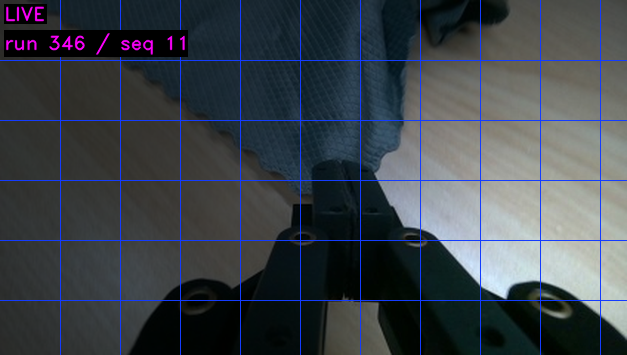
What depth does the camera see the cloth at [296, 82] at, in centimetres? 12.7
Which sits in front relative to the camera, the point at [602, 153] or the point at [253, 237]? point at [253, 237]
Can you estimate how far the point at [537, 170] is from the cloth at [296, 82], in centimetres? 10.3
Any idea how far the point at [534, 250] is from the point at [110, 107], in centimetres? 17.4
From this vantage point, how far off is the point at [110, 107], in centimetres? 13.2
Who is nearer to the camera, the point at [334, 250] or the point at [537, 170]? point at [334, 250]
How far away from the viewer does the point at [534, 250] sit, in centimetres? 11.6
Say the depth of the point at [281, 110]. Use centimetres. 11.9
